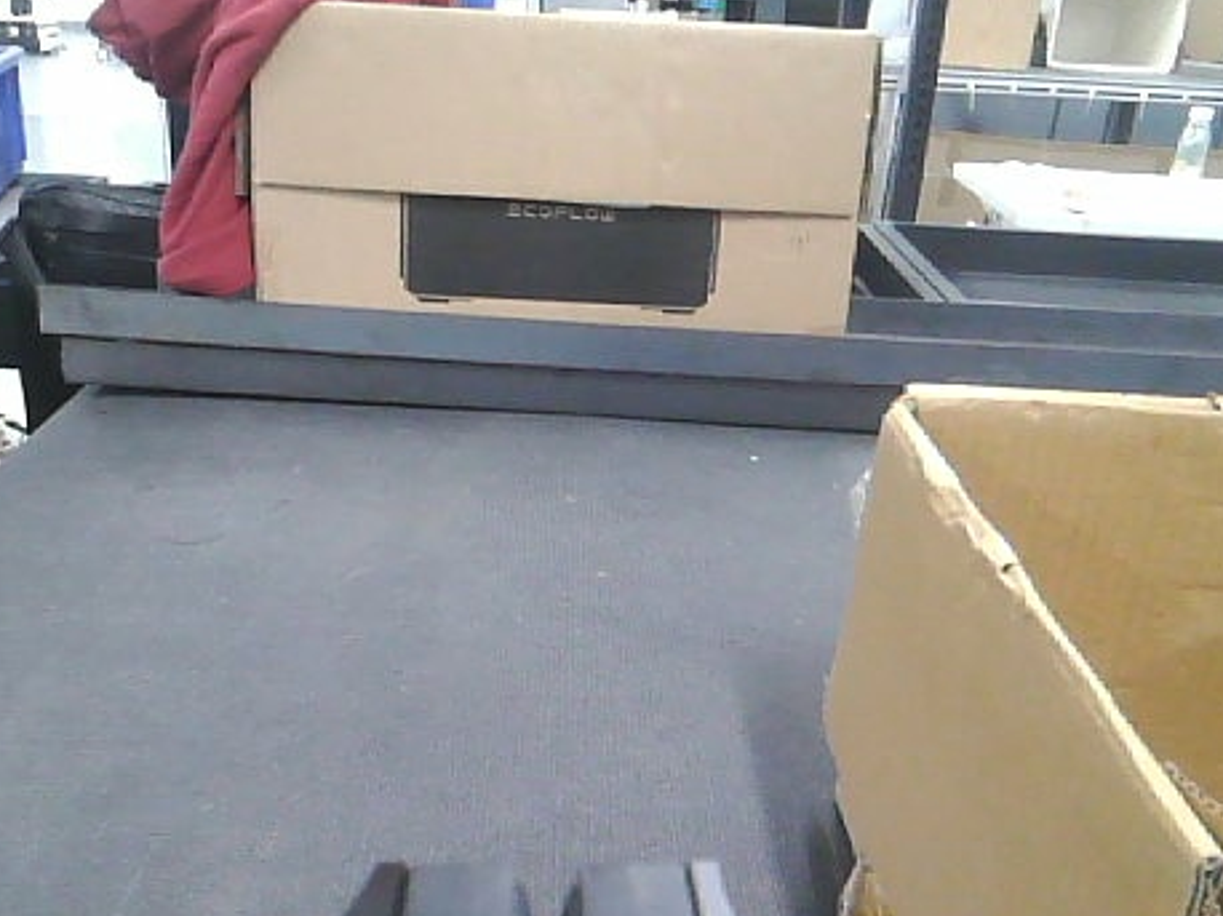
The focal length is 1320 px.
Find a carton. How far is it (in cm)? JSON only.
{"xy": [618, 172], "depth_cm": 97.2}
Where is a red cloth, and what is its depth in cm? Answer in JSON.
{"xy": [196, 41], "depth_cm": 98.4}
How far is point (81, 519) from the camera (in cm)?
83.5
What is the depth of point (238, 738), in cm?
62.0
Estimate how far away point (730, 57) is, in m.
0.946
